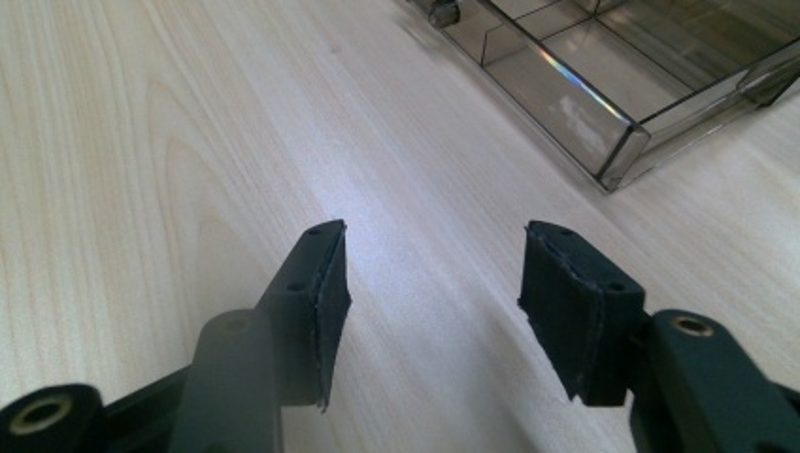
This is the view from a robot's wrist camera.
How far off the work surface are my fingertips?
roughly 0.017 meters
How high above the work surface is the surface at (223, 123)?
roughly 0.000 meters
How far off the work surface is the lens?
roughly 0.118 meters
